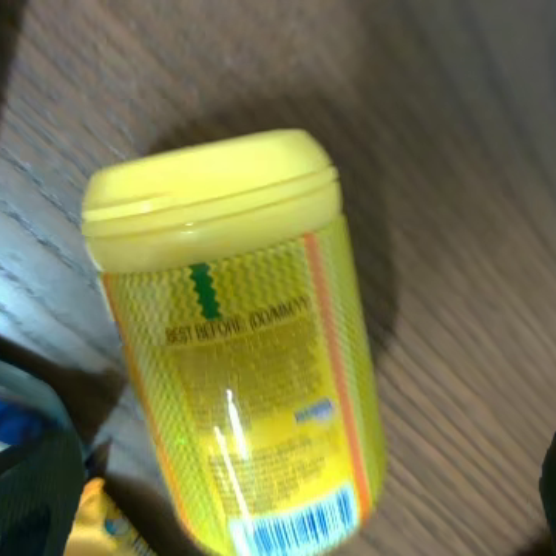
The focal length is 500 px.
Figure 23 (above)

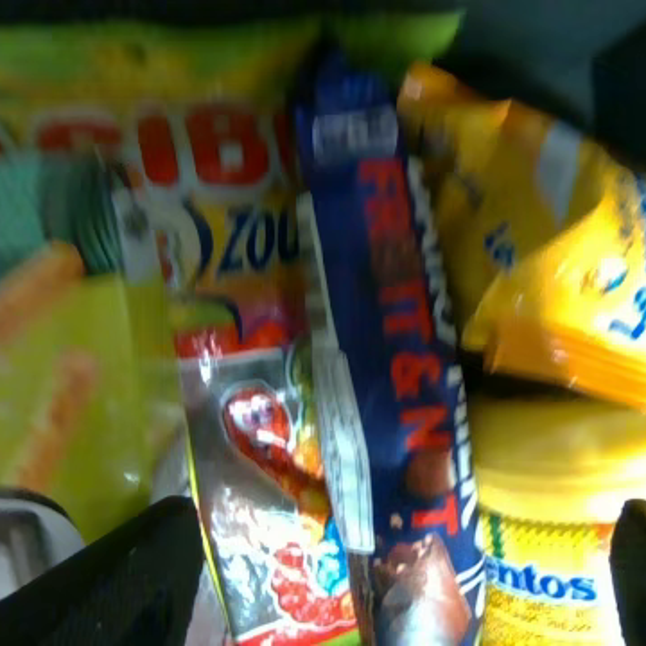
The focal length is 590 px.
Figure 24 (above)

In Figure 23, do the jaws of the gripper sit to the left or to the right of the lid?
right
